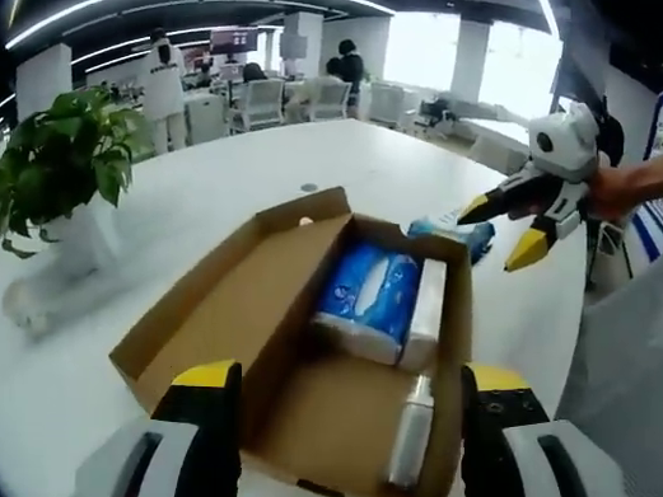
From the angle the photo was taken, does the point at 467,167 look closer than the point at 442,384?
No

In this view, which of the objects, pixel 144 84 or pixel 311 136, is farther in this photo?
pixel 144 84

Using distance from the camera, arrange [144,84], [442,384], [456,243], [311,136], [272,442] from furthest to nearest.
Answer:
1. [144,84]
2. [311,136]
3. [456,243]
4. [442,384]
5. [272,442]

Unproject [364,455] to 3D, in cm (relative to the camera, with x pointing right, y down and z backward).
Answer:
(2.7, 18.5, -18.7)

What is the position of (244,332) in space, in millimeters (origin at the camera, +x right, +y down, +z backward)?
(-74, 71, -213)

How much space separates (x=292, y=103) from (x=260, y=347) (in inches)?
135.96

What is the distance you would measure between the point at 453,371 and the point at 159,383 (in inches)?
10.51

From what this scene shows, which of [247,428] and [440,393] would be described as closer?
[247,428]

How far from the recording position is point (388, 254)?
0.33 m

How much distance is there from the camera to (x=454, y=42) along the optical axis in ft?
12.03

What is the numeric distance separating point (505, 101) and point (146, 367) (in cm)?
547.6

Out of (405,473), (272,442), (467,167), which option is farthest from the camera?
(467,167)

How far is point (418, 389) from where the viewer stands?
0.22 meters

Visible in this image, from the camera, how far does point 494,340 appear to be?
0.958 ft

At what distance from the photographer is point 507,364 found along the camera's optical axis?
0.26m

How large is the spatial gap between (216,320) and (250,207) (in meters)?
0.31

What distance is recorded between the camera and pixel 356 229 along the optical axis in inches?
13.49

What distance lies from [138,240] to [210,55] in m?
3.21

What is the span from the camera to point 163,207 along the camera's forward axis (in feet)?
1.66

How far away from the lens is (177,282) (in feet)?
0.90

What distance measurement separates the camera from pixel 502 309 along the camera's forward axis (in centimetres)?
33.4

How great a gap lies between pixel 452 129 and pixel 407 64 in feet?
6.03

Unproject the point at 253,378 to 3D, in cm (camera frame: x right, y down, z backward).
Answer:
(-5.9, 9.6, -17.9)
